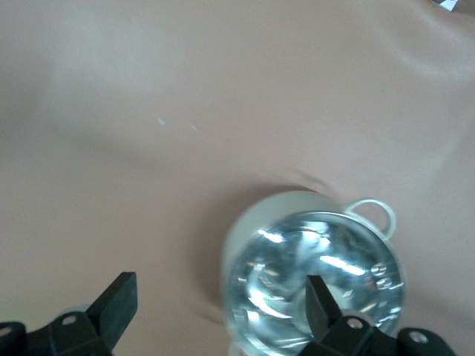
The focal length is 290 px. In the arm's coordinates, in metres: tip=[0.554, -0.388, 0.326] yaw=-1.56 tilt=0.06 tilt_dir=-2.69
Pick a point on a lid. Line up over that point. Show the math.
Lid: pixel (329, 245)
Spot straight below the gripper: (229, 191)
Offset right in the picture ≈ 0.146 m
Offset up in the picture ≈ -0.071 m
Picture right, in the arm's axes = (cos(yaw), sin(yaw)) = (cos(-1.56), sin(-1.56)) = (0.011, -1.000)
Picture up, in the arm's axes = (-sin(yaw), cos(yaw)) = (1.000, 0.011)
Move = offset right * picture right + offset up * picture up = 0.146 * (0.011, -1.000) + (-0.071) * (1.000, 0.011) = (-0.069, -0.147) m
Target = tip + move = (0.554, -0.388) + (-0.069, -0.147) = (0.485, -0.535) m
Distance to move = sqrt((-0.069)^2 + (-0.147)^2) = 0.162 m
Lined up before moving (within 0.02 m)? 0.162 >= 0.02, so no
